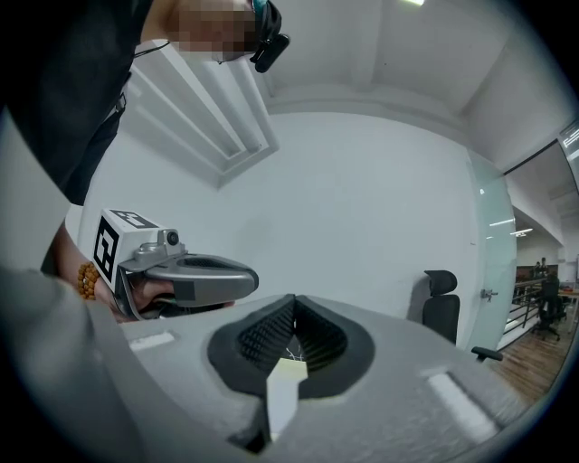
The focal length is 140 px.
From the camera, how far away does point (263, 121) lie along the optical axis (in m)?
0.897

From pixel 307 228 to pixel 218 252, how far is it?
77.5cm

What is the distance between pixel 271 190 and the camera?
108.7 centimetres

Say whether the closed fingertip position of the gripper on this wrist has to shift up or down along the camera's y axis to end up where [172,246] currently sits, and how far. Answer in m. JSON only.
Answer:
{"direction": "up", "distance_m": 0.032}

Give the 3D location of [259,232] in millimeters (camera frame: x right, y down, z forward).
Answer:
(-243, 25, 1045)

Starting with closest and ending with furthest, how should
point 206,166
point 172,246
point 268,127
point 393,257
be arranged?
point 172,246, point 393,257, point 268,127, point 206,166

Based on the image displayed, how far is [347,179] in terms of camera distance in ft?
3.201

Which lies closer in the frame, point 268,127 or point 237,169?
point 268,127

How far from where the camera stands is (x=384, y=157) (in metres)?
0.939

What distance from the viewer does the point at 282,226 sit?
1016 millimetres

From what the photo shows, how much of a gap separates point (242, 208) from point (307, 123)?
3.423ft

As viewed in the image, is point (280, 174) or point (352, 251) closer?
point (352, 251)

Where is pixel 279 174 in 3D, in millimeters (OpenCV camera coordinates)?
(-96, -468, 1103)

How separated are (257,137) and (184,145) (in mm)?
671

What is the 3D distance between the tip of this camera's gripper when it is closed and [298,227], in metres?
0.888

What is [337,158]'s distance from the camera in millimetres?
1020

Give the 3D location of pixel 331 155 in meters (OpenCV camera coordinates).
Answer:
(0.343, -0.624, 1.037)

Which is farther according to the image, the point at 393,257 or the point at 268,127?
the point at 268,127

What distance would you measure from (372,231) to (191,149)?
5.267 feet

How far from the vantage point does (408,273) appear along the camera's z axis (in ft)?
2.542

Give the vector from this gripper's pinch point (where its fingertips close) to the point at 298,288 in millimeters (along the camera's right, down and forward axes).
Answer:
(66, 356, 807)

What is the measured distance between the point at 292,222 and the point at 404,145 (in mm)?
1256

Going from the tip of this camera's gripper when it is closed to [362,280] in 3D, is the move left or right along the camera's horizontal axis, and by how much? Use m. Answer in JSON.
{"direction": "right", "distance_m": 0.496}

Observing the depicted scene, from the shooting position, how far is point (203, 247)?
1122 mm

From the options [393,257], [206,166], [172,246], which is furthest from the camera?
[206,166]

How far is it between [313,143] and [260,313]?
132.7cm

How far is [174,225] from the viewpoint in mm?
905
